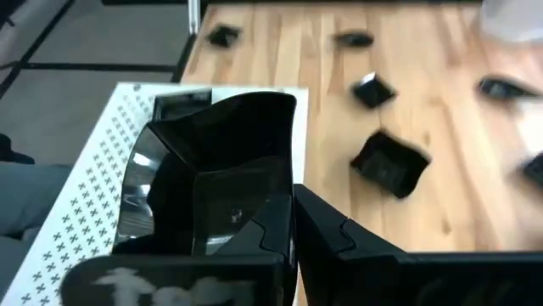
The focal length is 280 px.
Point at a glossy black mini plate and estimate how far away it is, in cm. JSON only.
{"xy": [372, 92], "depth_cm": 48.6}
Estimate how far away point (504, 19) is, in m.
0.52
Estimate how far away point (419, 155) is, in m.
0.39
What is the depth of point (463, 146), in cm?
43.1
